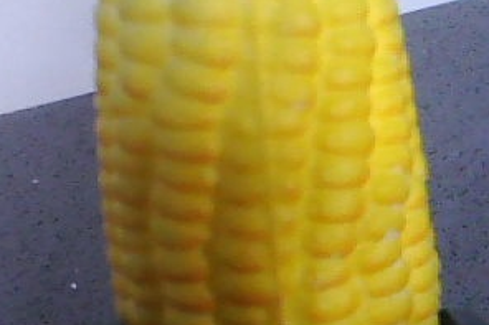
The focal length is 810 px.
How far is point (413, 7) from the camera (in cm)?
61.4
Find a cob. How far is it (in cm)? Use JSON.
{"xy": [265, 202], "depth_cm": 9.1}
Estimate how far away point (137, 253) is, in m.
0.097
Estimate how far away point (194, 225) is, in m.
0.093
